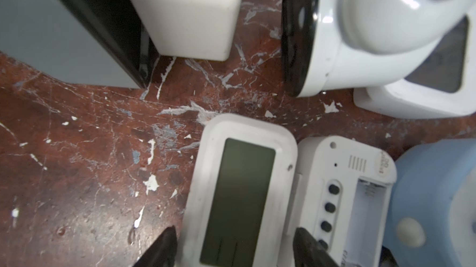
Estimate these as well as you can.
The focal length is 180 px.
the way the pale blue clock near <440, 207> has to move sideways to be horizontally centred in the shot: left.
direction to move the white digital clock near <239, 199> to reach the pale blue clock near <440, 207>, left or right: right
